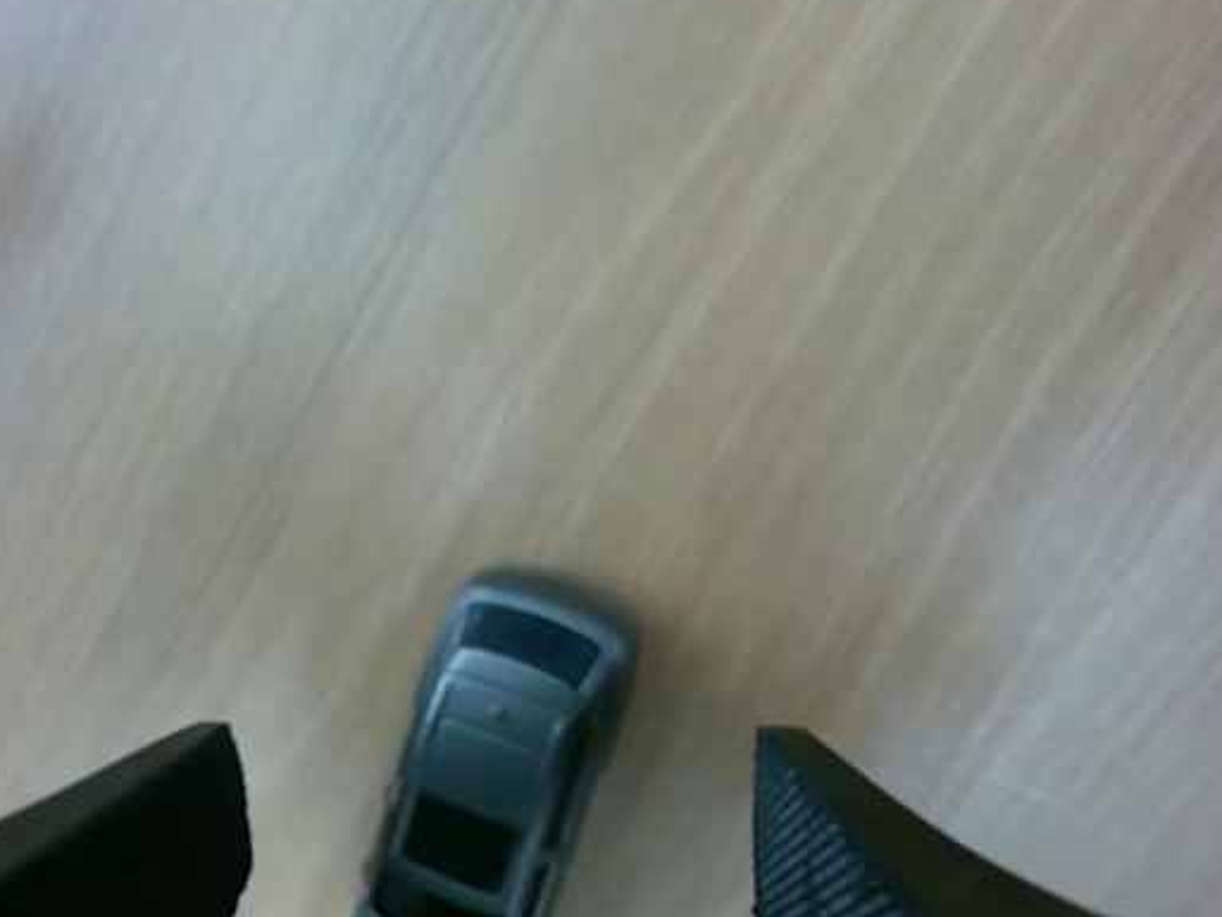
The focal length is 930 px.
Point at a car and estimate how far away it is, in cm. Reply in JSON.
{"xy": [520, 696], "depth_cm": 11.6}
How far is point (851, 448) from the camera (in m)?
0.12
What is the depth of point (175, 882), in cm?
9.6
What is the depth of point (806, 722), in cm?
13.0
